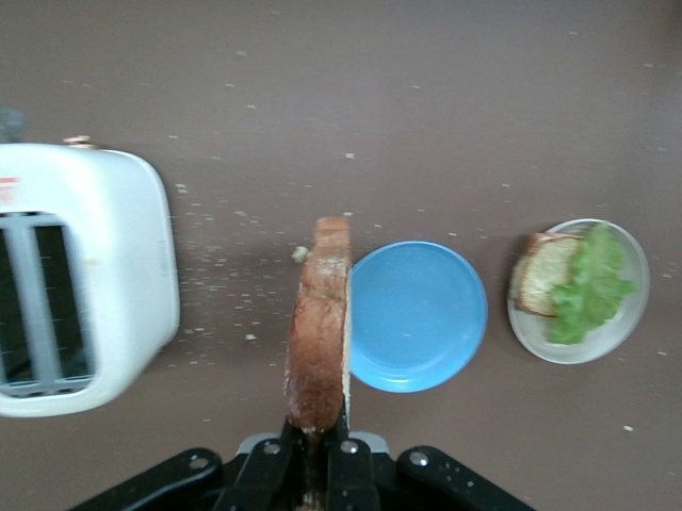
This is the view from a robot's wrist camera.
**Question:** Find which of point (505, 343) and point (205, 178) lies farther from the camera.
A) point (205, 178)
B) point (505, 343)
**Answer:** B) point (505, 343)

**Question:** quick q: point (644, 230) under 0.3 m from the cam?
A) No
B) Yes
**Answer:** A) No

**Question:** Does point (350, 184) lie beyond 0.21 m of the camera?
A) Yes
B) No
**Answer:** A) Yes

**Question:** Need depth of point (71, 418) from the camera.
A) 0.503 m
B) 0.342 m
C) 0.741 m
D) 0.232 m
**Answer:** A) 0.503 m

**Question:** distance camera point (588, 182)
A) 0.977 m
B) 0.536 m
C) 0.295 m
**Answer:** B) 0.536 m

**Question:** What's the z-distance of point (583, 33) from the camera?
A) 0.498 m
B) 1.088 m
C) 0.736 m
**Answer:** A) 0.498 m

